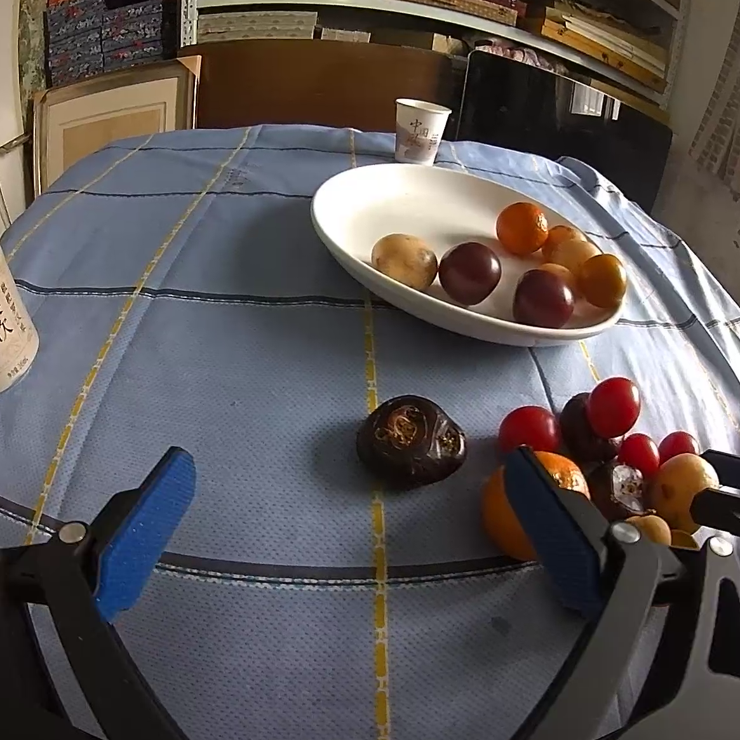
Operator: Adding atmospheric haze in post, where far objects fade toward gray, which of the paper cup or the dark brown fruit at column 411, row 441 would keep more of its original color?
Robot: The dark brown fruit
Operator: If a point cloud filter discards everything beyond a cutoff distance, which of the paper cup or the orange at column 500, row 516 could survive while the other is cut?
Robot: The orange
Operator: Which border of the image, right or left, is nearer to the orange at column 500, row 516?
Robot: Right
